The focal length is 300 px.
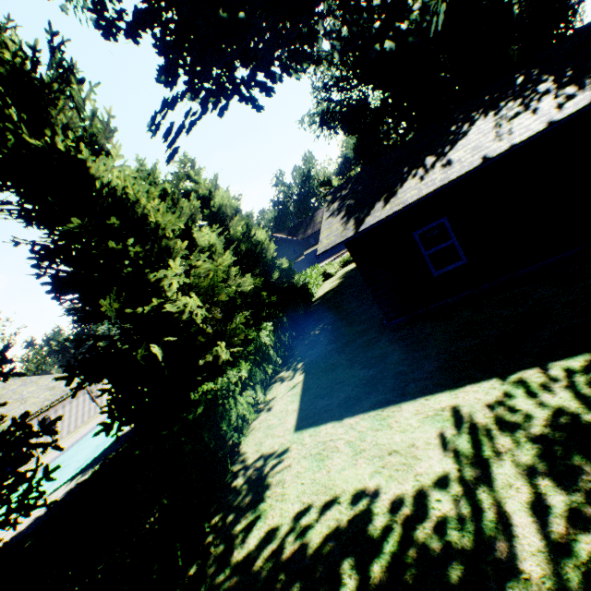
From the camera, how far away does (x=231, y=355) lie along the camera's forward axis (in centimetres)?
1096

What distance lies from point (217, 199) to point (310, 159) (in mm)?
67445

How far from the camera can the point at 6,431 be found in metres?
8.33

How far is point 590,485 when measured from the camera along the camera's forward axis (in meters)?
3.31

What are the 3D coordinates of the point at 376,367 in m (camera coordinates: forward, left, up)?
(8.46, -2.31, -2.05)

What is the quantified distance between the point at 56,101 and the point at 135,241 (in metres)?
5.41

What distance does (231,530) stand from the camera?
558 cm

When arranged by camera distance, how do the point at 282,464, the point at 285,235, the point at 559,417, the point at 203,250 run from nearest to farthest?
the point at 559,417 < the point at 282,464 < the point at 203,250 < the point at 285,235

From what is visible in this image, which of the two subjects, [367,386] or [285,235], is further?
[285,235]

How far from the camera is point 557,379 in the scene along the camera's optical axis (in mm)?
4828

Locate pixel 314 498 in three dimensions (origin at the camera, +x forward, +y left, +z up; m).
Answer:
(5.24, -0.34, -3.59)

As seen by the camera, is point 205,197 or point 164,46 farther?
point 205,197

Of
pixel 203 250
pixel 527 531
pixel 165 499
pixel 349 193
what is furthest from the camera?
pixel 203 250

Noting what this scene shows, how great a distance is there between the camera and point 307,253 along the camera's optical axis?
6750cm

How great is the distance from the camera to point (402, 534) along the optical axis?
390cm

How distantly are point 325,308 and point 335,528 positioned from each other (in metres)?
15.1

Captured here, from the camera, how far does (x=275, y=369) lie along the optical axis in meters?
11.9

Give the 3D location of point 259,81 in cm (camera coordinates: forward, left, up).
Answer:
(781, 96, 565)

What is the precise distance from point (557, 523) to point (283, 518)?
12.9ft

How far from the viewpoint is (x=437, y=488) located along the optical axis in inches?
166

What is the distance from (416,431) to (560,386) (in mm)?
2350

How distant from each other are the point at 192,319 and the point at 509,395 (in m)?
7.92

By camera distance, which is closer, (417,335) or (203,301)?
(417,335)
